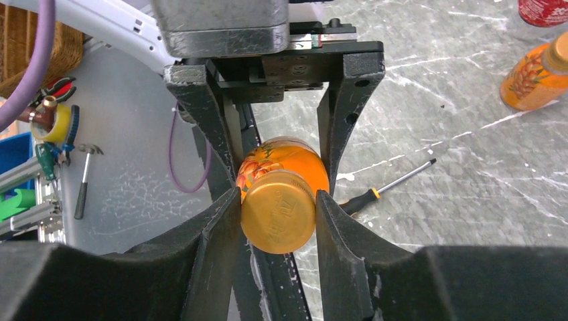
viewer distance to the spot at pixel (305, 130) (cm)	51
the spot at pixel (213, 229) depth from viewpoint (cm)	9
the spot at pixel (277, 277) depth (from camera) (cm)	48
straight-line distance the spot at pixel (423, 25) to the spot at pixel (213, 229) (cm)	51
farther item, the spot at pixel (423, 25) vs the spot at pixel (128, 206)	spot at pixel (128, 206)
the spot at pixel (175, 250)/the spot at pixel (400, 242) farther from lens	spot at pixel (400, 242)
